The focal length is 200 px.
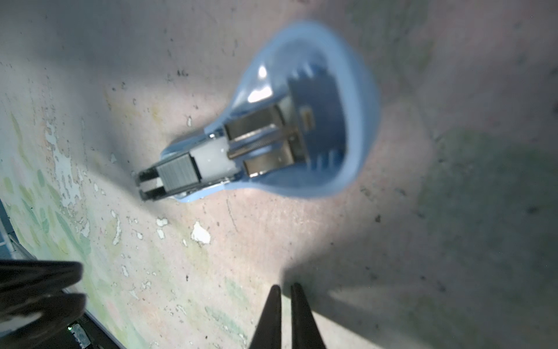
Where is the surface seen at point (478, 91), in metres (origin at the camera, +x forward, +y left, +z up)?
(0.050, -0.050, 0.022)

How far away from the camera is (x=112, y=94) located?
0.118 m

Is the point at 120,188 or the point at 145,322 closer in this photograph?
the point at 120,188

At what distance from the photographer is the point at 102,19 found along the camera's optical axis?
104mm

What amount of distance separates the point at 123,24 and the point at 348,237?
143 millimetres

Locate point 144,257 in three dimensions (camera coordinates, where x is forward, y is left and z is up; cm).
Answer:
(16.0, 11.4, -5.7)

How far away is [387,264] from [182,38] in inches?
4.73

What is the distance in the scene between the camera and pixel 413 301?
0.072 meters

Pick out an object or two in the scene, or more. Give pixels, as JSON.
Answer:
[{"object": "stapler", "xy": [317, 136]}]

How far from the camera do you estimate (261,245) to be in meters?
0.098

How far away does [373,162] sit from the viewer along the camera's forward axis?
6.5 cm

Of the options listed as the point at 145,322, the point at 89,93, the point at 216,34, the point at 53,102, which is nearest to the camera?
the point at 216,34

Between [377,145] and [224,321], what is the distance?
139mm

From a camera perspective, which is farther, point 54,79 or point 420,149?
point 54,79

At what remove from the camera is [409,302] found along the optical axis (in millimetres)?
73

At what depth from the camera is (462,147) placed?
0.054 meters

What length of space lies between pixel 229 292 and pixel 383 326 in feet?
0.278

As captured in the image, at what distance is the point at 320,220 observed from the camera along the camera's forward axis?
8.0 cm
